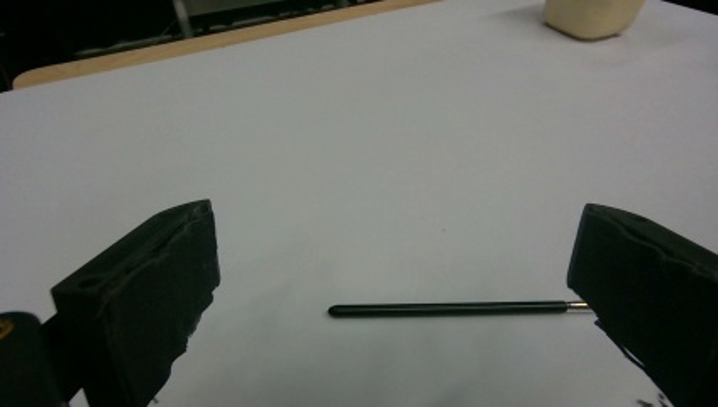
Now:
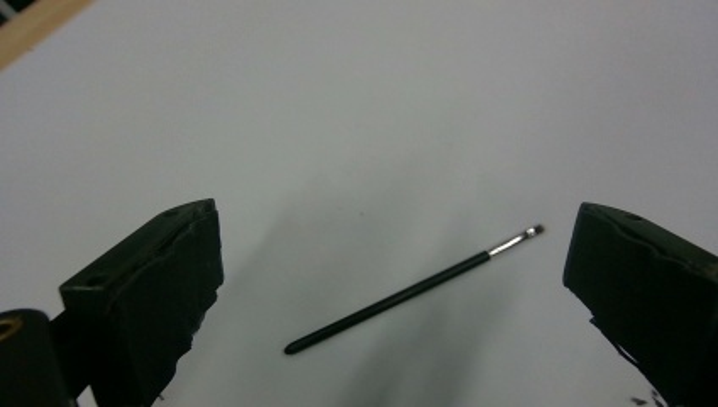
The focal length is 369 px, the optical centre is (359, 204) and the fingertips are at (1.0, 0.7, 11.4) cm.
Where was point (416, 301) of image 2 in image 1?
[479, 319]
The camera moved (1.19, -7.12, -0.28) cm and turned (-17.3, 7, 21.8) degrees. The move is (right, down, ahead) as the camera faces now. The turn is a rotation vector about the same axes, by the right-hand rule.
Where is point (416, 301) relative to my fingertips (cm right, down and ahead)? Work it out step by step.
Same point in image 1: (479, 319)
Lens distortion: small
Without the rotation = (479, 319) rotated by (17.3, -7, -21.8) degrees = (440, 164)
Disparity in y = 164 - 301 = -137 px
Pixels from centre = 164 - 204 = -40 px
Depth = (focal length * move down - pixels from centre * move ahead) / disparity = (369 * (-7.12) - (-40) * (-0.28)) / (-137) = (-2627.28 - 11.2) / (-137) = -2638.48 / (-137) = 19.3 cm
Right of the camera = (x - centre x) * depth / focal length = (416 - 359) * 19.3 / 369 = 3.0 cm
Down from the camera = (y - centre y) * depth / focal length = (301 - 204) * 19.3 / 369 = 5.1 cm
Offset = (right, down, depth) - fingertips = (3.0, 5.1, 19.3) - (1.0, 0.7, 11.4) = (2.0, 4.4, 7.9) cm
Would the fingertips close on that exact spot? no
